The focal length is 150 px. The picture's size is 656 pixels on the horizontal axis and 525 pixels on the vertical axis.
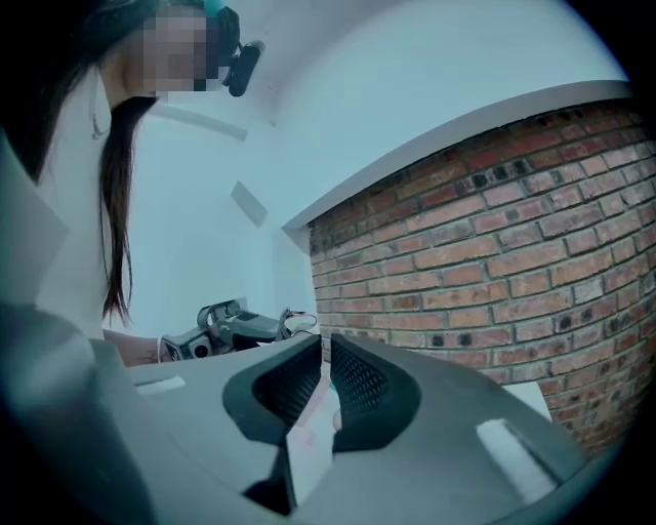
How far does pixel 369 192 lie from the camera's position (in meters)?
0.581

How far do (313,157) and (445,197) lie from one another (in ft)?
1.721

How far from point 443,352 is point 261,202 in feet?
3.056

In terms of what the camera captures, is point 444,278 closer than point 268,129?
Yes

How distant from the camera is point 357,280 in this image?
1.950ft

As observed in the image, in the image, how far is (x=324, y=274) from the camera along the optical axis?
0.732 m

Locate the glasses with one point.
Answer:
[298,322]

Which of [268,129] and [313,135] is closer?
[313,135]

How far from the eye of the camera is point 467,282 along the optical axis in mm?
336

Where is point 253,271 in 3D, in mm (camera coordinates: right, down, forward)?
(-357, 52, 689)

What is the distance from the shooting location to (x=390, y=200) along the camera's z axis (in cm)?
52.2

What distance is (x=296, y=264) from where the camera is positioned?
0.759m

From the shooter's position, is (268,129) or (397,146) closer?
(397,146)

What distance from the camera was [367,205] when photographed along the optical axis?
1.923 feet

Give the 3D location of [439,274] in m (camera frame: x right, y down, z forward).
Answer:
(0.318, 0.040, 0.393)

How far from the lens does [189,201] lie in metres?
0.540

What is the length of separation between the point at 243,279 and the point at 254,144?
833mm

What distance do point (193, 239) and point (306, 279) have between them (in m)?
0.562
